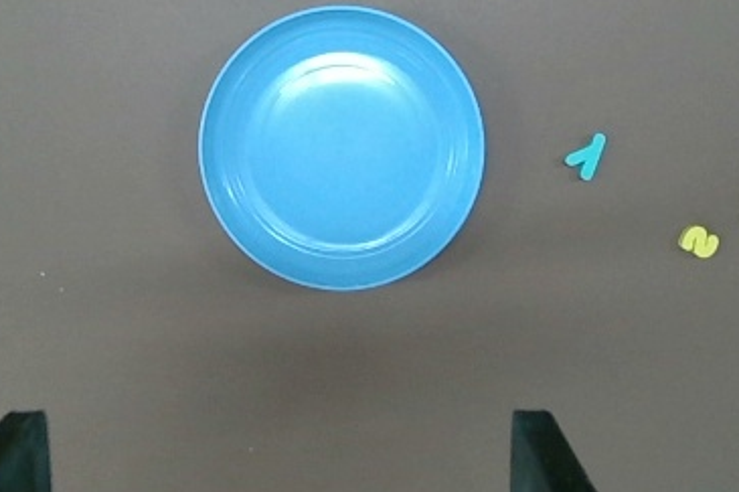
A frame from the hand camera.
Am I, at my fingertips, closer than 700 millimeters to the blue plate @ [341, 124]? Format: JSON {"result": true}
